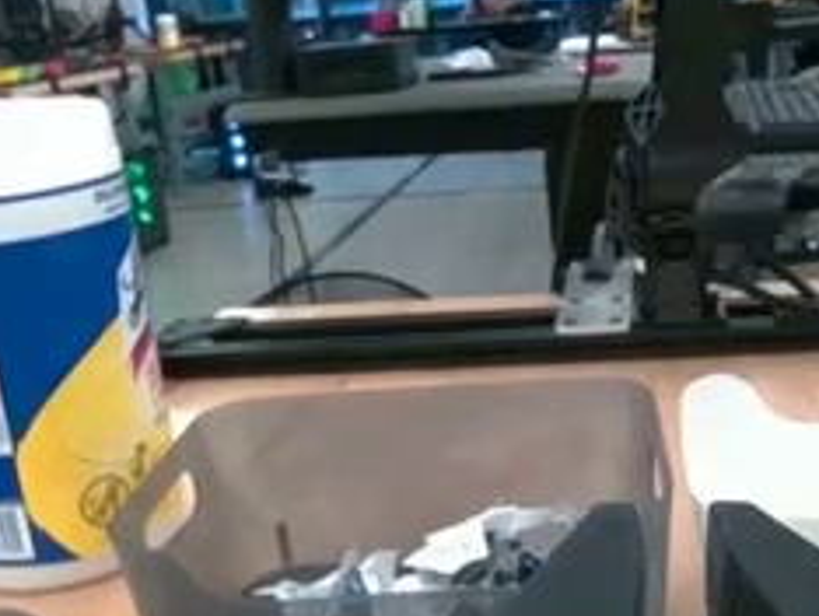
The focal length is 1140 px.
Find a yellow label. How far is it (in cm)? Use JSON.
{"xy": [89, 456], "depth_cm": 50.1}
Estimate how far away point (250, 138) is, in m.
1.169
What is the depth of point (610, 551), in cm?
9.3
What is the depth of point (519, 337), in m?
0.782
